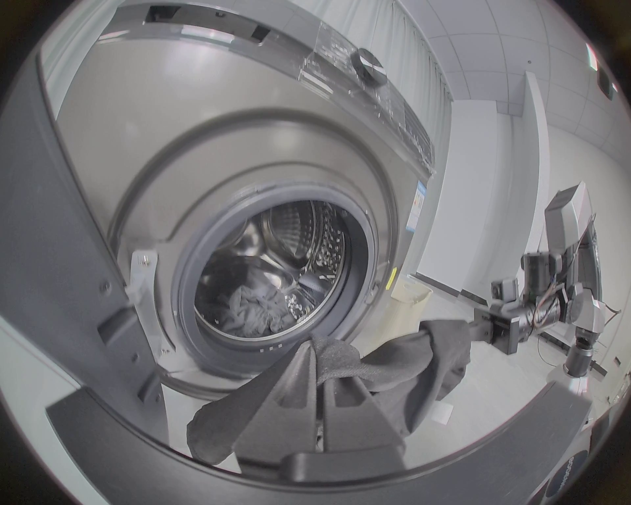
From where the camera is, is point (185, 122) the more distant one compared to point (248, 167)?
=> No.
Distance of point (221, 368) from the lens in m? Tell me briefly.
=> The distance from the camera to point (221, 368) is 0.19 m.
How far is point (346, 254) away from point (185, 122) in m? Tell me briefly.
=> The real-world distance between point (346, 254) and point (185, 122) is approximately 0.34 m.
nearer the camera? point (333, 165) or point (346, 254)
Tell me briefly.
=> Looking at point (333, 165) and point (346, 254), what sits nearer the lens is point (333, 165).
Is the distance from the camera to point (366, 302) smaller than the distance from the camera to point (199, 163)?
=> No.
